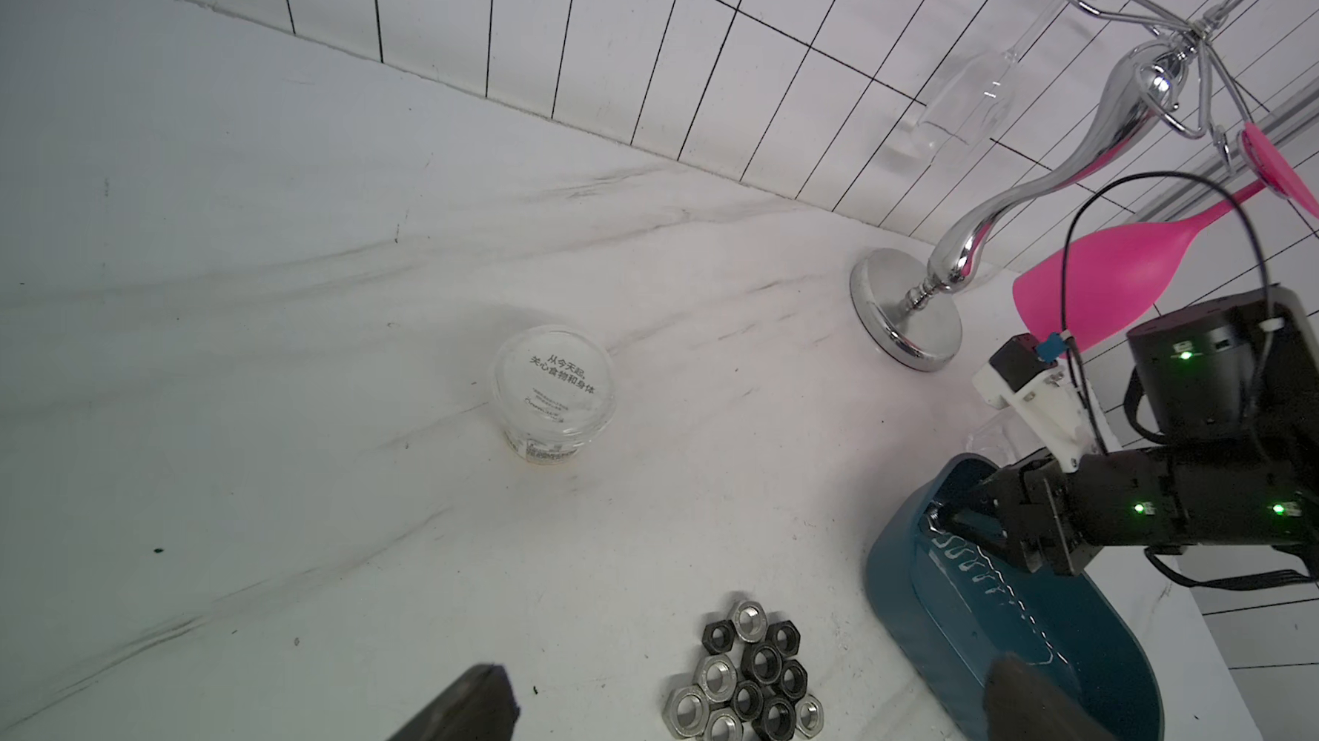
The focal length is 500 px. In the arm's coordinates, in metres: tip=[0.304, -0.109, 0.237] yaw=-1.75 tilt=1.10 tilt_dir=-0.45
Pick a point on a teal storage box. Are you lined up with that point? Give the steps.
Teal storage box: at (892, 605)
Spot straight below the gripper: (535, 716)
Gap right in the picture ≈ 0.228 m
Gap up in the picture ≈ 0.067 m
Picture right, in the arm's axes = (cos(yaw), sin(yaw)) = (cos(-1.75), sin(-1.75)) = (-0.178, -0.984)
Picture up, in the arm's axes = (-sin(yaw), cos(yaw)) = (0.984, -0.178)
Move = gap right × picture right + gap up × picture up = 0.228 × (-0.178, -0.984) + 0.067 × (0.984, -0.178) = (0.025, -0.236) m
New position = tip + move = (0.304, -0.109) + (0.025, -0.236) = (0.329, -0.345) m
Length of the move = √(0.025² + (-0.236)²) = 0.237 m
Lined up (within 0.02 m)? 0.237 ≥ 0.02, so no
